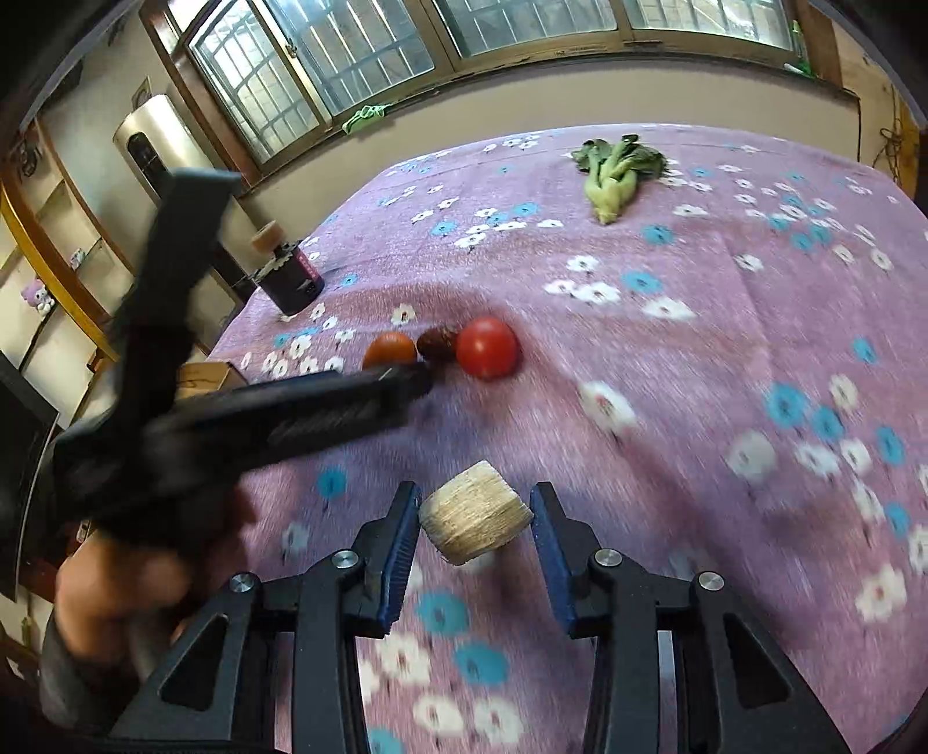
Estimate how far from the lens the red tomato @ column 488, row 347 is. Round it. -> 16 centimetres
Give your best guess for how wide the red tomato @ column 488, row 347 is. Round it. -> 3 centimetres
